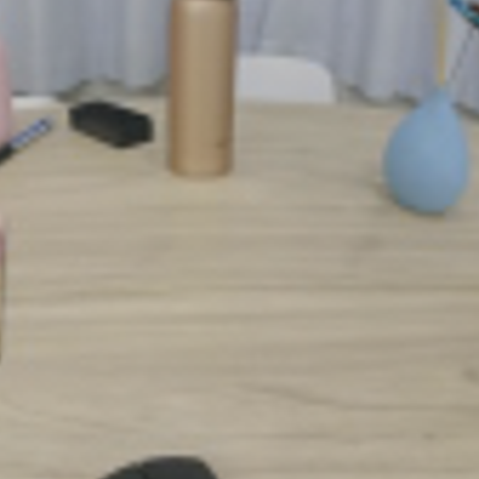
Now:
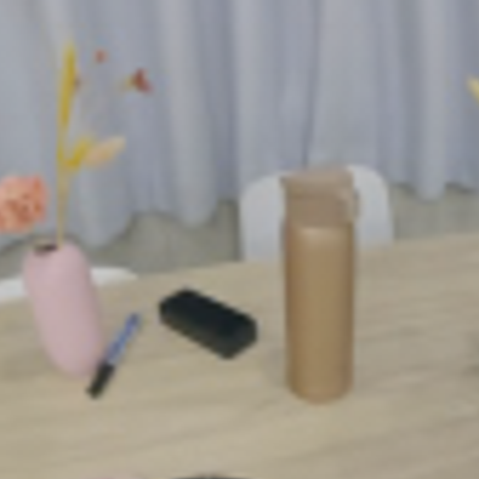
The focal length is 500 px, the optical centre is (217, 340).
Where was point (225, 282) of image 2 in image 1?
[136, 100]
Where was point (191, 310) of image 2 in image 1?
[96, 111]
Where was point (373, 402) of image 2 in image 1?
[250, 185]
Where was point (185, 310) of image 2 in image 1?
[91, 111]
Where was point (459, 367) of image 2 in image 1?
[350, 179]
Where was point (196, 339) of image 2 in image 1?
[96, 137]
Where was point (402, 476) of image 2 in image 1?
[260, 233]
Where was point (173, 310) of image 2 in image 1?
[81, 111]
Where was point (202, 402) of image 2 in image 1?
[83, 172]
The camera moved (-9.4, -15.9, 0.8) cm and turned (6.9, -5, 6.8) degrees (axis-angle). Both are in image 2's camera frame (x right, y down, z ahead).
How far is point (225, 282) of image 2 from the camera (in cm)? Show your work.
In image 1: (136, 100)
Lens distortion: too large to triangulate
Depth ≈ 69.1 cm
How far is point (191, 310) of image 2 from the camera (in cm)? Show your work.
In image 1: (96, 111)
Lens distortion: too large to triangulate
Depth ≈ 58.0 cm
